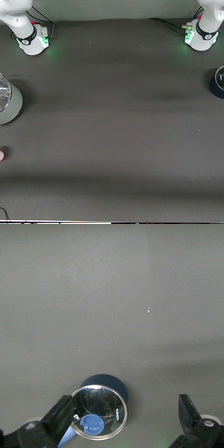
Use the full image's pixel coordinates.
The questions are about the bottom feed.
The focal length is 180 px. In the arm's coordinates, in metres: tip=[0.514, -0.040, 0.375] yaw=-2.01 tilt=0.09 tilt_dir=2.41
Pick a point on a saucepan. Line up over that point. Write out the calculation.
Saucepan: at (100, 407)
Where the gripper would land: (137, 337)
Offset right in the picture ≈ -0.099 m
Offset up in the picture ≈ -0.177 m
Picture right, in the arm's axes = (cos(yaw), sin(yaw)) = (cos(-2.01), sin(-2.01)) = (-0.425, -0.905)
Picture up, in the arm's axes = (-sin(yaw), cos(yaw)) = (0.905, -0.425)
Move = offset right * picture right + offset up * picture up = -0.099 * (-0.425, -0.905) + (-0.177) * (0.905, -0.425) = (-0.118, 0.165) m
Goal = tip + move = (0.514, -0.040) + (-0.118, 0.165) = (0.396, 0.125) m
Distance to move = sqrt((-0.118)^2 + 0.165^2) = 0.203 m
Lined up to begin with (within 0.02 m)? 0.203 >= 0.02, so no
